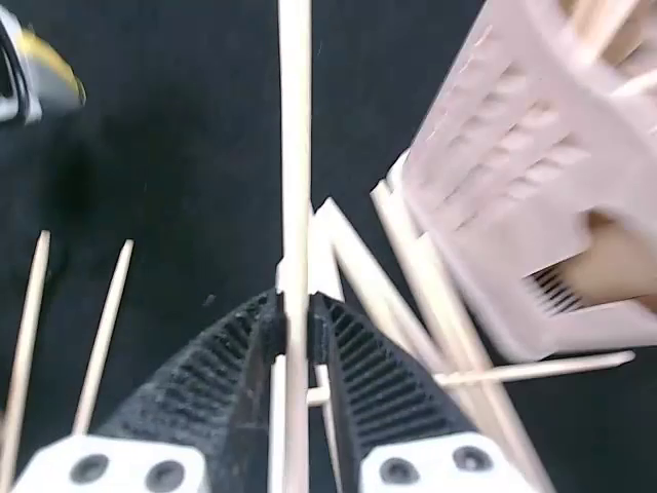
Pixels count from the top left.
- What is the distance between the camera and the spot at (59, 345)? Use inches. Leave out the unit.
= 9.8
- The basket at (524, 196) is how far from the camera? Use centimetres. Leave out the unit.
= 19.7
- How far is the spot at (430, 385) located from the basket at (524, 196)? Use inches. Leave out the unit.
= 5.1
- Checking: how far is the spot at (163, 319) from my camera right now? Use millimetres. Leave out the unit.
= 257
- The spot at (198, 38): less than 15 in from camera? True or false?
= True
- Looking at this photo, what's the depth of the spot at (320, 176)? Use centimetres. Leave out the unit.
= 28.8
